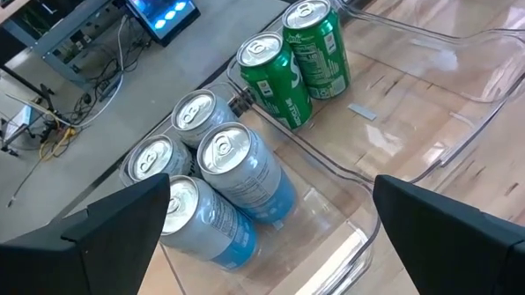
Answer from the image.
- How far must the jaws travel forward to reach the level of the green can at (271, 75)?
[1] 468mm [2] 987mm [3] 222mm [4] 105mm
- 3
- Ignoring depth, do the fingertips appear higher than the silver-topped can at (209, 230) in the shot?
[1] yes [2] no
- 1
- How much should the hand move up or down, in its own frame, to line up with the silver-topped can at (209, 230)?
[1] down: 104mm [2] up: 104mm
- 1
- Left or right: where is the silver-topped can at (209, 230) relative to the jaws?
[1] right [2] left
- 2
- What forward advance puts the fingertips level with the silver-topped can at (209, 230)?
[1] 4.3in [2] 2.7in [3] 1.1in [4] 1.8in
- 1
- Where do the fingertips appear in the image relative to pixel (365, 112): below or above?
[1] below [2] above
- 1
